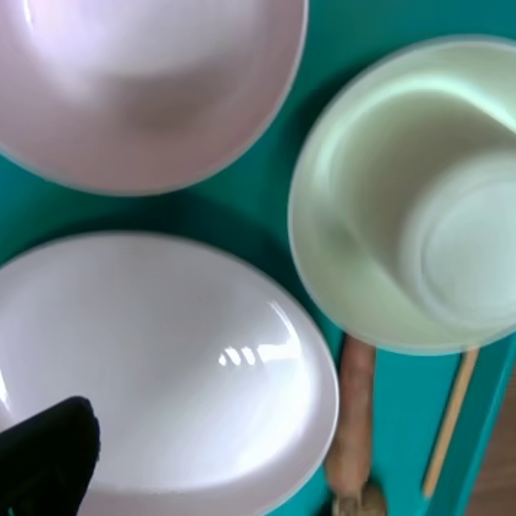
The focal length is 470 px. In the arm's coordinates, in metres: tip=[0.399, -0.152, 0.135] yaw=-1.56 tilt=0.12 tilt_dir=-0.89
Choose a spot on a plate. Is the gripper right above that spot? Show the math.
Plate: at (130, 320)
Going straight down, the gripper lands at: (300, 263)
Offset right in the image ≈ -0.082 m
Offset up in the image ≈ -0.048 m
Image right, in the arm's axes = (cos(yaw), sin(yaw)) = (cos(-1.56), sin(-1.56)) = (0.011, -1.000)
Image up, in the arm's axes = (-sin(yaw), cos(yaw)) = (1.000, 0.011)
Move = offset right * image right + offset up * image up = -0.082 * (0.011, -1.000) + (-0.048) * (1.000, 0.011) = (-0.049, 0.081) m
Target = tip + move = (0.399, -0.152) + (-0.049, 0.081) = (0.350, -0.071) m
Distance to move = sqrt((-0.049)^2 + 0.081^2) = 0.095 m
Lined up (within 0.02 m)? 0.095 >= 0.02, so no
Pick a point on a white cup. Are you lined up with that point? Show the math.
White cup: at (460, 206)
Going straight down, the gripper lands at: (300, 263)
Offset right in the image ≈ 0.042 m
Offset up in the image ≈ 0.033 m
Image right, in the arm's axes = (cos(yaw), sin(yaw)) = (cos(-1.56), sin(-1.56)) = (0.011, -1.000)
Image up, in the arm's axes = (-sin(yaw), cos(yaw)) = (1.000, 0.011)
Move = offset right * image right + offset up * image up = 0.042 * (0.011, -1.000) + 0.033 * (1.000, 0.011) = (0.033, -0.042) m
Target = tip + move = (0.399, -0.152) + (0.033, -0.042) = (0.432, -0.194) m
Distance to move = sqrt(0.033^2 + (-0.042)^2) = 0.053 m
Lined up (within 0.02 m)? 0.053 >= 0.02, so no
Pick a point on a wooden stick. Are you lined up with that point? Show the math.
Wooden stick: at (463, 374)
Going straight down, the gripper lands at: (300, 263)
Offset right in the image ≈ 0.091 m
Offset up in the image ≈ -0.089 m
Image right, in the arm's axes = (cos(yaw), sin(yaw)) = (cos(-1.56), sin(-1.56)) = (0.011, -1.000)
Image up, in the arm's axes = (-sin(yaw), cos(yaw)) = (1.000, 0.011)
Move = offset right * image right + offset up * image up = 0.091 * (0.011, -1.000) + (-0.089) * (1.000, 0.011) = (-0.088, -0.092) m
Target = tip + move = (0.399, -0.152) + (-0.088, -0.092) = (0.311, -0.244) m
Distance to move = sqrt((-0.088)^2 + (-0.092)^2) = 0.127 m
Lined up (within 0.02 m)? 0.127 >= 0.02, so no
